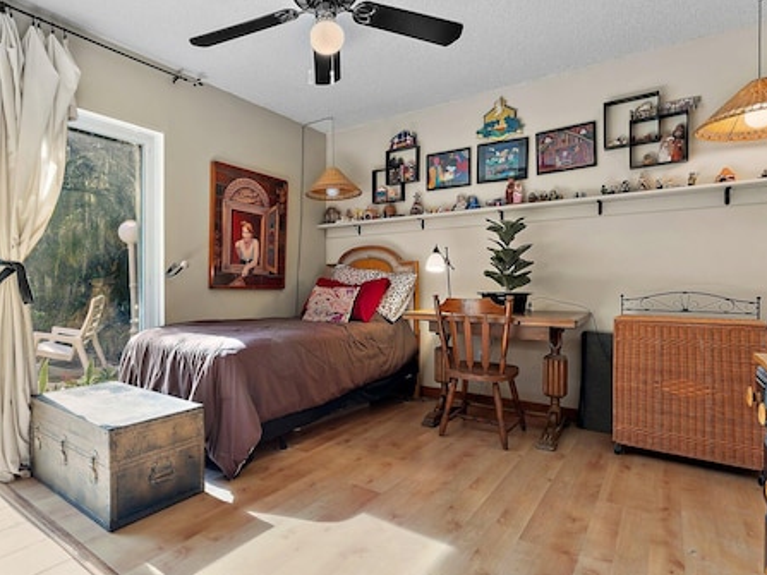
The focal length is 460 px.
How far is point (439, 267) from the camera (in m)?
3.383
